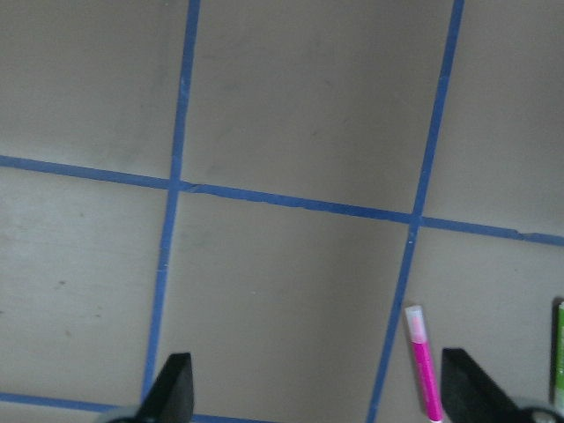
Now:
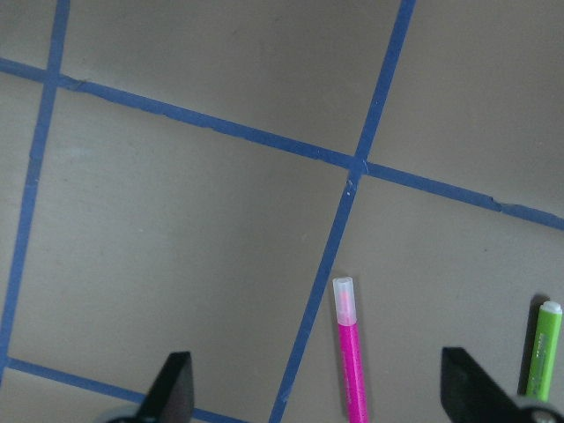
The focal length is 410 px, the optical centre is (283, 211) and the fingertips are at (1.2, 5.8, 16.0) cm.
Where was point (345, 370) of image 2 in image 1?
[422, 379]
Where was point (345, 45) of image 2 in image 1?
[397, 132]
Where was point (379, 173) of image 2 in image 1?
[432, 223]
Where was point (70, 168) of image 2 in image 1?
[193, 252]
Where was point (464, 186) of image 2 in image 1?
[495, 225]
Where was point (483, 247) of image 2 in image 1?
[513, 268]
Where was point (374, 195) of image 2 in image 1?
[430, 240]
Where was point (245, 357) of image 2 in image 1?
[342, 379]
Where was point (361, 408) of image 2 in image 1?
[437, 408]
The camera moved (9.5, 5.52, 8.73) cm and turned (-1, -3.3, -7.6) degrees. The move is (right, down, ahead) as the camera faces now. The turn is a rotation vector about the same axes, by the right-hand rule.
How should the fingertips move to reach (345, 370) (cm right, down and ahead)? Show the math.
In image 1: (422, 379)
Lens distortion: small
With the camera's turn undone = (422, 379) rotated by (1, 3.3, 7.6) degrees = (424, 393)
Parallax in x = 424 - 345 = 79 px
Pixels from centre = 424 - 283 = 141 px
Depth = (focal length * move right - pixels from centre * move ahead) / parallax = (410 * 9.5 - 141 * 8.73) / 79 = (3895 - 1230.93) / 79 = 2664.07 / 79 = 33.7 cm
Right of the camera = (x - centre x) * depth / focal length = (345 - 283) * 33.7 / 410 = 5.1 cm
Down from the camera = (y - centre y) * depth / focal length = (370 - 211) * 33.7 / 410 = 13.1 cm
From the fingertips = (right, down, depth) - fingertips = (5.1, 13.1, 33.7) - (1.2, 5.8, 16.0) = (3.9, 7.3, 17.7) cm
Between the fingers? no
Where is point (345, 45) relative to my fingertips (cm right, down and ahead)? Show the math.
In image 1: (397, 132)
Lens distortion: small
With the camera's turn undone = (397, 132) rotated by (1, 3.3, 7.6) degrees = (433, 141)
Parallax in y = 141 - 45 = 96 px
Pixels from centre = 141 - 211 = -70 px
Depth = (focal length * move down - pixels from centre * move ahead) / parallax = (410 * 5.52 - (-70) * 8.73) / 96 = (2263.2 - (-611.1)) / 96 = 2874.3 / 96 = 29.9 cm
Right of the camera = (x - centre x) * depth / focal length = (345 - 283) * 29.9 / 410 = 4.5 cm
Down from the camera = (y - centre y) * depth / focal length = (45 - 211) * 29.9 / 410 = -12.1 cm
From the fingertips = (right, down, depth) - fingertips = (4.5, -12.1, 29.9) - (1.2, 5.8, 16.0) = (3.3, -17.9, 13.9) cm
Between the fingers? no
